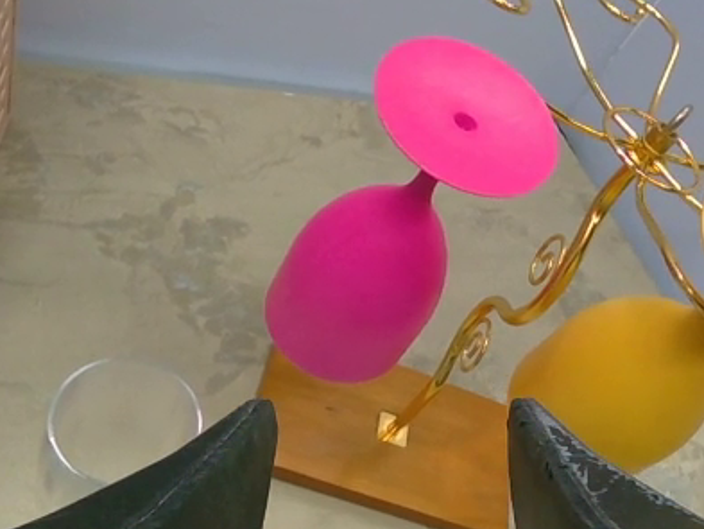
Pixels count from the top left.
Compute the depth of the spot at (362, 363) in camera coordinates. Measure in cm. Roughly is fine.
34
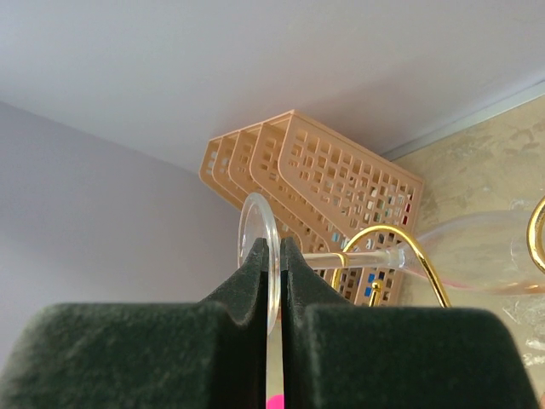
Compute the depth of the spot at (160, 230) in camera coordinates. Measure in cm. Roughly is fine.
76
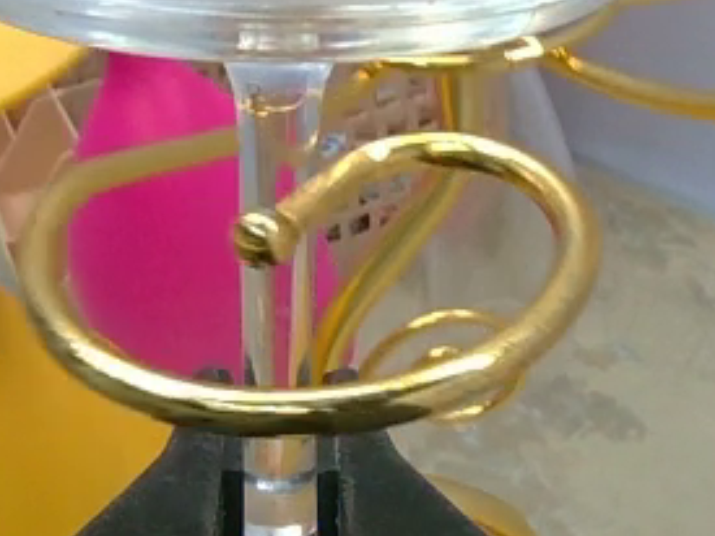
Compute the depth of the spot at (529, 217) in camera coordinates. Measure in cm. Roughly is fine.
67
